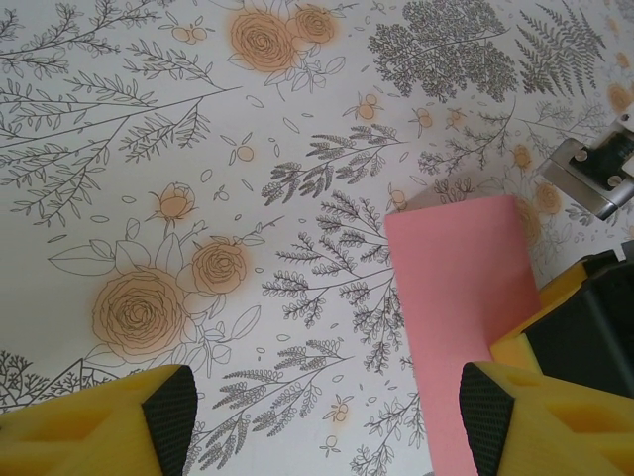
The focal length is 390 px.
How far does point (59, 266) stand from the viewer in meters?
0.169

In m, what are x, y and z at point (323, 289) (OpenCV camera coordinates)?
(0.002, 0.028, 0.214)

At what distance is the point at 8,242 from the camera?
6.45 inches

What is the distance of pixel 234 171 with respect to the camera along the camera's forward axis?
0.689ft

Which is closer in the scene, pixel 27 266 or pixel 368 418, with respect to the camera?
pixel 27 266

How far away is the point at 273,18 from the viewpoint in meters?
0.244

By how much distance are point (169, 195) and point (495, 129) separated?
24.6cm

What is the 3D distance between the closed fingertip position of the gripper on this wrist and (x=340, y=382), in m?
0.119

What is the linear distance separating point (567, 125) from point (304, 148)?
0.256m

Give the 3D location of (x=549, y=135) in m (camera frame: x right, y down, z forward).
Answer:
(0.194, -0.087, 0.324)

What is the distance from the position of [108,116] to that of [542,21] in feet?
1.274

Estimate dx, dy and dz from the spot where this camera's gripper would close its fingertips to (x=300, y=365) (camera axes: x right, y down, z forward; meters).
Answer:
(-0.012, 0.031, 0.105)

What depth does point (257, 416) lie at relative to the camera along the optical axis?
0.607 ft

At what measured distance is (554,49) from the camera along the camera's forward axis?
360 millimetres

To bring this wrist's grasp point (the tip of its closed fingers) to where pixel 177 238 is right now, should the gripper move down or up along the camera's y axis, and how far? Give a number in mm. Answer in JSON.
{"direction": "up", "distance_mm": 34}

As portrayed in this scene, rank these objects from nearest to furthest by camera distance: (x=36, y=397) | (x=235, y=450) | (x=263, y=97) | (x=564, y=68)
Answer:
1. (x=36, y=397)
2. (x=235, y=450)
3. (x=263, y=97)
4. (x=564, y=68)

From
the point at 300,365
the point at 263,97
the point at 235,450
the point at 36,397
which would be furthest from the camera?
the point at 263,97

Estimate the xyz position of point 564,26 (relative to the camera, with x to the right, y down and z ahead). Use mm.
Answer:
(240, -208, 375)

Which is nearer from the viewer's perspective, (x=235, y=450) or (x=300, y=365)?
(x=235, y=450)

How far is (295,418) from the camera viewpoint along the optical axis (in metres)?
0.192

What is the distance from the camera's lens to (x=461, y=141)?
282 millimetres

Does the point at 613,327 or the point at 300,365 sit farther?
the point at 300,365

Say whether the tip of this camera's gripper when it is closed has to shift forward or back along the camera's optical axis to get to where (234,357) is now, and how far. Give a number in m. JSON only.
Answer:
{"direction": "forward", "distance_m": 0.094}

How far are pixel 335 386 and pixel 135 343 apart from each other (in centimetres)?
10.1

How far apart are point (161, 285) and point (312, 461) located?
0.374ft

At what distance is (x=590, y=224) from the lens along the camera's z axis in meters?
0.318
